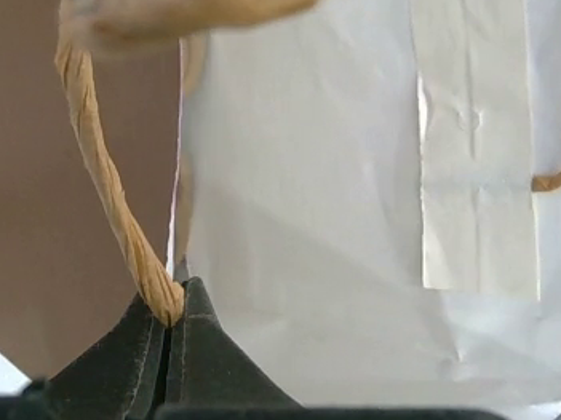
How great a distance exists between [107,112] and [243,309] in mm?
150

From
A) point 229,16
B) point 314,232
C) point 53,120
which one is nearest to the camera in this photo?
point 229,16

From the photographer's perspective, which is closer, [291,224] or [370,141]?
[370,141]

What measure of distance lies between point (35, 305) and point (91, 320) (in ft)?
0.192

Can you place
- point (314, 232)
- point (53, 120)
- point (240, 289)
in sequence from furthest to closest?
point (240, 289), point (314, 232), point (53, 120)

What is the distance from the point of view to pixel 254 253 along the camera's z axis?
0.905 feet

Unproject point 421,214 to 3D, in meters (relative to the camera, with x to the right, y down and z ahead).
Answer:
(0.049, 0.002, 0.230)

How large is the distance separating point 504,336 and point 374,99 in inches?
3.68

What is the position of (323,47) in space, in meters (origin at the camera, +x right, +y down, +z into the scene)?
(0.015, -0.059, 0.230)

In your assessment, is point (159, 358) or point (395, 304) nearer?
point (159, 358)

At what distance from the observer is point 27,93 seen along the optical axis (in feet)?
0.696

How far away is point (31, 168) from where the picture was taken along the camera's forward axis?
0.228m

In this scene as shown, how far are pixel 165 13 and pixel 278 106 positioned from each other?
6.08 inches

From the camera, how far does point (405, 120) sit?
222mm

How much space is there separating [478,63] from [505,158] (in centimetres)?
3.2

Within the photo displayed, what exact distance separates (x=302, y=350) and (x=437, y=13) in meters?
0.144

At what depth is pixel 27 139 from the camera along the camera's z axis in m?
0.222

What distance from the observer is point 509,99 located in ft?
0.674

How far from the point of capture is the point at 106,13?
99mm

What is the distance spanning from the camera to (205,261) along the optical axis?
11.58 inches

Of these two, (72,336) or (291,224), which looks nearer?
(72,336)

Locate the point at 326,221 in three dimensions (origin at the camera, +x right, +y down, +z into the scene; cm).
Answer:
(1.8, 0.4, 25.3)

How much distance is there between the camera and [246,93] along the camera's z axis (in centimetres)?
25.7
